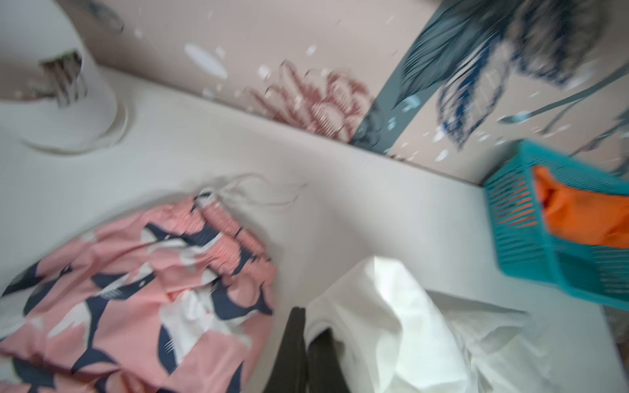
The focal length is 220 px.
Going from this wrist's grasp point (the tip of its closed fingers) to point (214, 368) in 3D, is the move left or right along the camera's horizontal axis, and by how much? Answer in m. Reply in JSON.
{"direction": "left", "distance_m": 0.097}

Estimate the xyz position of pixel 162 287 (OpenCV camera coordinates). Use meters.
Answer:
(-0.148, 0.088, 0.220)

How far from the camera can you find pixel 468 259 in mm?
420

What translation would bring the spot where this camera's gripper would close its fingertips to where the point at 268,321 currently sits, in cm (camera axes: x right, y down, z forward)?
(-5.0, 9.1, 16.5)

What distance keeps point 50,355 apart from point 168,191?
0.182m

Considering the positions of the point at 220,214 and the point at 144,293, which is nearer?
the point at 144,293

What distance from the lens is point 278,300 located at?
302mm

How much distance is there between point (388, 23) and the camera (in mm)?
279

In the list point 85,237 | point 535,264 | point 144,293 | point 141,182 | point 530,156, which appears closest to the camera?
point 144,293

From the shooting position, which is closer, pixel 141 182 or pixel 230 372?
pixel 230 372

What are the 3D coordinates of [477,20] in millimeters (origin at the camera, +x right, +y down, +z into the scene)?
(202, -196, 267)

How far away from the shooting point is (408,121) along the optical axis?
40.1cm

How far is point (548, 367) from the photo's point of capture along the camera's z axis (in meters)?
0.387

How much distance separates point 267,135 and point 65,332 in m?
0.322

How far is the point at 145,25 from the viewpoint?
1.027 feet

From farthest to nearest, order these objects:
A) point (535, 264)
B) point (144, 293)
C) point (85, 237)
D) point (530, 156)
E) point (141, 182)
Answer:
1. point (530, 156)
2. point (535, 264)
3. point (141, 182)
4. point (85, 237)
5. point (144, 293)

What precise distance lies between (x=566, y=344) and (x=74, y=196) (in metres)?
0.838

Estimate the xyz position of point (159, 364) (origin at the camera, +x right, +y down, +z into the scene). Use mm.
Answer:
(-152, 160, 220)

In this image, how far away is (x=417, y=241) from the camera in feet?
1.315

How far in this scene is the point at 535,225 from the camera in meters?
0.364

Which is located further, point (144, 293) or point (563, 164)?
point (563, 164)

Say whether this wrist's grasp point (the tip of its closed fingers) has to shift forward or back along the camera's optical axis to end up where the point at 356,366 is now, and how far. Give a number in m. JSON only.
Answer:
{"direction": "back", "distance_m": 0.019}

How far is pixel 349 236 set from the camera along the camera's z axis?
36.5 cm

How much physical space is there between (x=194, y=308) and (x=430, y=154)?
0.480 metres

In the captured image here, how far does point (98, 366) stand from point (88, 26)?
0.415m

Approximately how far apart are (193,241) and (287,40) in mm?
280

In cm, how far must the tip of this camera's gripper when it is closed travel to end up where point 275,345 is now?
23.5
